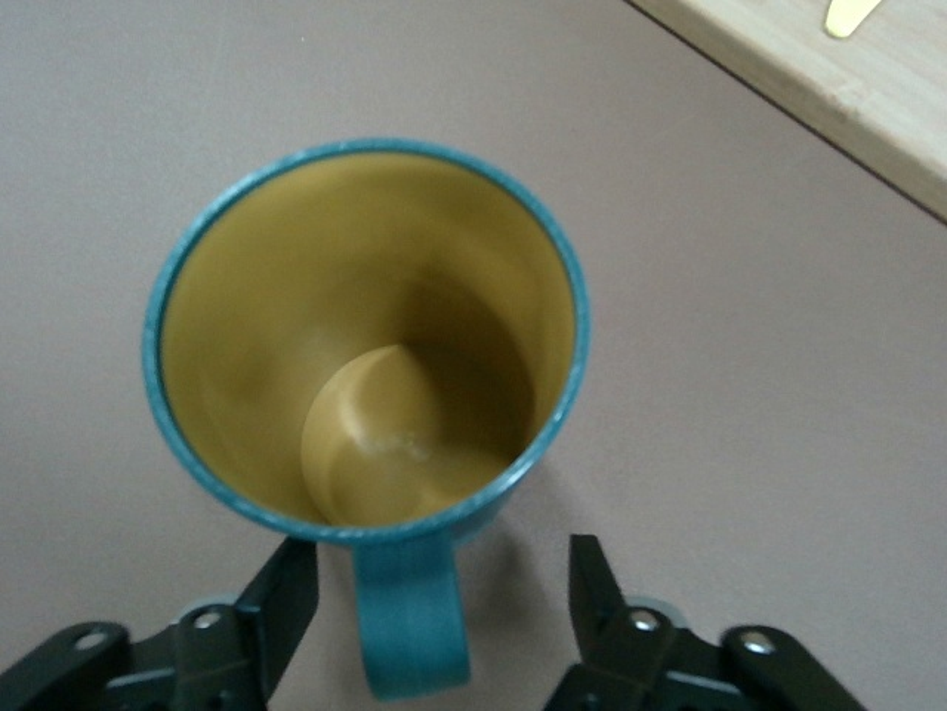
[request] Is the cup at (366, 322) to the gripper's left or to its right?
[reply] left
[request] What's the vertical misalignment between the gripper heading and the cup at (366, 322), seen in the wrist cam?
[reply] 2.9 in up
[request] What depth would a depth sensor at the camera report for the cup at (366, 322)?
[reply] approximately 6.9 in
